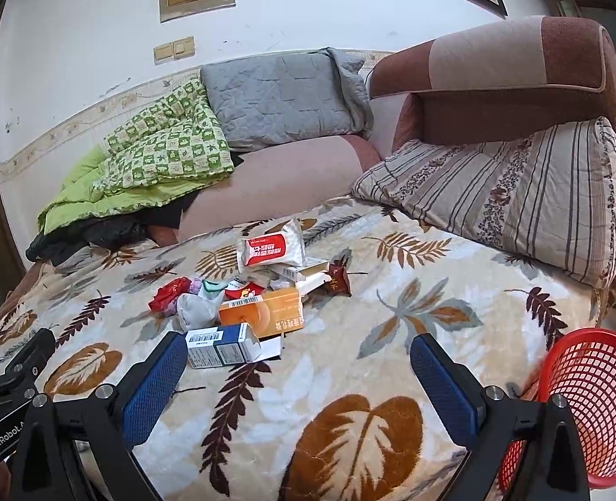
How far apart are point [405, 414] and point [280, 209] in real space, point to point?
681 mm

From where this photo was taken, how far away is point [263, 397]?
232 mm

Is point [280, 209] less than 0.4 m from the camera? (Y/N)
N

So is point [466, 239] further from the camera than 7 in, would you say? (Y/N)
Y

